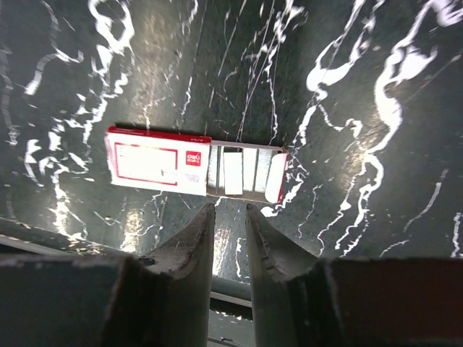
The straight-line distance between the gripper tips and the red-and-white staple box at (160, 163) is 6.7 centimetres.
